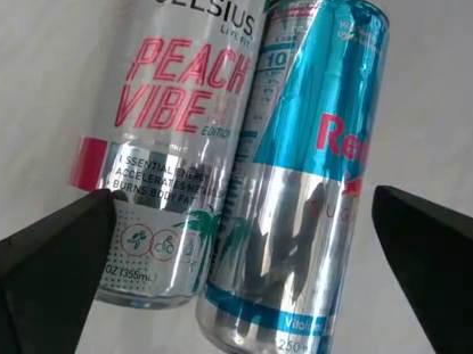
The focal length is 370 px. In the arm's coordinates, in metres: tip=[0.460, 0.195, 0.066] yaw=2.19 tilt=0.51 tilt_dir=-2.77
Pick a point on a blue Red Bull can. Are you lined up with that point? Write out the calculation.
Blue Red Bull can: at (300, 172)
Spot straight below the gripper: (234, 212)
Gap right in the picture ≈ 0.019 m
Gap up in the picture ≈ 0.013 m
Picture right, in the arm's axes = (cos(yaw), sin(yaw)) = (cos(2.19), sin(2.19)) = (-0.580, 0.814)
Picture up, in the arm's axes = (-sin(yaw), cos(yaw)) = (-0.814, -0.580)
Move = gap right * picture right + gap up * picture up = 0.019 * (-0.580, 0.814) + 0.013 * (-0.814, -0.580) = (-0.022, 0.008) m
Goal = tip + move = (0.460, 0.195) + (-0.022, 0.008) = (0.438, 0.203) m
Distance to move = sqrt((-0.022)^2 + 0.008^2) = 0.023 m
Lined up (within 0.02 m)? 0.023 >= 0.02, so no
